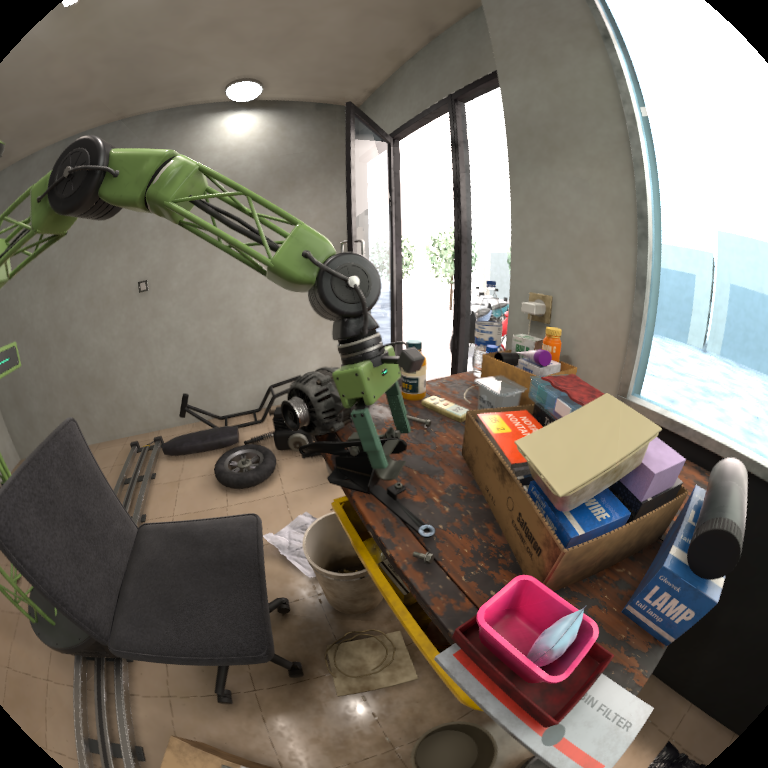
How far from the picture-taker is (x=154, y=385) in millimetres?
1956

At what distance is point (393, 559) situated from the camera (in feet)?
1.158

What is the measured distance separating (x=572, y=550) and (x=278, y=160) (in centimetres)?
272.3

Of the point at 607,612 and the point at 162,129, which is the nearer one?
the point at 607,612

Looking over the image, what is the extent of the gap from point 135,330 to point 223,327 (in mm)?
755

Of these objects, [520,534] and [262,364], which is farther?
[262,364]

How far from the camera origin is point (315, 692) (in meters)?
0.566

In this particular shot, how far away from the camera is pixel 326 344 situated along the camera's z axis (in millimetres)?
2577

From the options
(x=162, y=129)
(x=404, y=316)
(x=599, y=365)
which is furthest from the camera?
(x=404, y=316)

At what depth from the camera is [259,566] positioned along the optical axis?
612 mm

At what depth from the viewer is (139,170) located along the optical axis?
22.6cm

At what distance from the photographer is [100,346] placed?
1.625 m

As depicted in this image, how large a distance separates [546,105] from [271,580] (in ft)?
6.300

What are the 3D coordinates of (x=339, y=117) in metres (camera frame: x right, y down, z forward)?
(-0.386, -2.314, 1.878)

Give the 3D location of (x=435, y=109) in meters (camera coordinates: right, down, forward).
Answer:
(0.295, -1.573, 1.204)

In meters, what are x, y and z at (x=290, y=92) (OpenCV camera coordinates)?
(-0.743, -2.315, 1.510)

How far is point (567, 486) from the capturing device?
24.1 centimetres

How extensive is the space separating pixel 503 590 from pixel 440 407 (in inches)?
20.60

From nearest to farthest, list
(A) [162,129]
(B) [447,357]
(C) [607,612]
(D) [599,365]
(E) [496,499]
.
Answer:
(C) [607,612] → (E) [496,499] → (D) [599,365] → (A) [162,129] → (B) [447,357]

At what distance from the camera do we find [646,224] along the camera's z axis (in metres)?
0.432

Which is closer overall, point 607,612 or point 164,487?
point 607,612

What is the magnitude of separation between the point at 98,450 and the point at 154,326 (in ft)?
3.925

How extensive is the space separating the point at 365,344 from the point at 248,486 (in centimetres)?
145.7
